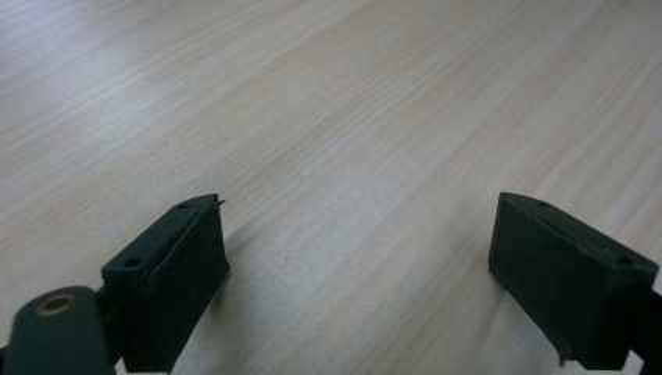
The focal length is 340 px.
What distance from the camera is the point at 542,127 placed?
0.131 meters

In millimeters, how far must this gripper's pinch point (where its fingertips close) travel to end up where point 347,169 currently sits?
16

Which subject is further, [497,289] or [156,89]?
[156,89]

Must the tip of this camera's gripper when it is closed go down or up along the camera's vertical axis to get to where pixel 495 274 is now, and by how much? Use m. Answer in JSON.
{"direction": "down", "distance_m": 0.018}

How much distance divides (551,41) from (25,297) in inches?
8.74

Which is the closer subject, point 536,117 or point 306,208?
point 306,208

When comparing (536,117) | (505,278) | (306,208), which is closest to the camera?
(505,278)

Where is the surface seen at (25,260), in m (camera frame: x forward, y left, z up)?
(0.103, 0.093, -0.022)

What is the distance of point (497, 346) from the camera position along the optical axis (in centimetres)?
9.4

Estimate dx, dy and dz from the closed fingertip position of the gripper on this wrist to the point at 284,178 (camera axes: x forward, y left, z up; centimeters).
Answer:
(0.5, 2.6, 1.1)

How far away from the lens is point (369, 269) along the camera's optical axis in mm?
103

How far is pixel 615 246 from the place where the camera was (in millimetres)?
63

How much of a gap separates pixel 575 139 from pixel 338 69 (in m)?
0.097

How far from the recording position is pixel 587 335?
64mm

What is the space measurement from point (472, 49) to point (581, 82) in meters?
0.047

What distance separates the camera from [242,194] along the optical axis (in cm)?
11.5

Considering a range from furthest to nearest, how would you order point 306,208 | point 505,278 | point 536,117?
1. point 536,117
2. point 306,208
3. point 505,278

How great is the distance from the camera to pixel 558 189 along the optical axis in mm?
118

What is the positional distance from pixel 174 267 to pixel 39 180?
0.293 feet

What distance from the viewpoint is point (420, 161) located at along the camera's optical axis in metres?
0.122

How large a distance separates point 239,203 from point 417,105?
3.09 inches

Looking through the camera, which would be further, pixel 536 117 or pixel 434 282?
pixel 536 117

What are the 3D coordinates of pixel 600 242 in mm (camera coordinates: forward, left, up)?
(65, -52, -11)

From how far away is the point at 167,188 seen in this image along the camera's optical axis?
0.116 meters

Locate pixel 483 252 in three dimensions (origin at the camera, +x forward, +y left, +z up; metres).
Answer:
(0.106, -0.048, -0.020)

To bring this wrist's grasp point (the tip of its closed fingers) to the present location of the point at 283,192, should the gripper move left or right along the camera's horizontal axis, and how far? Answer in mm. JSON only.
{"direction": "left", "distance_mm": 26}

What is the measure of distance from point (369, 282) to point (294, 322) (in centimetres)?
2.5
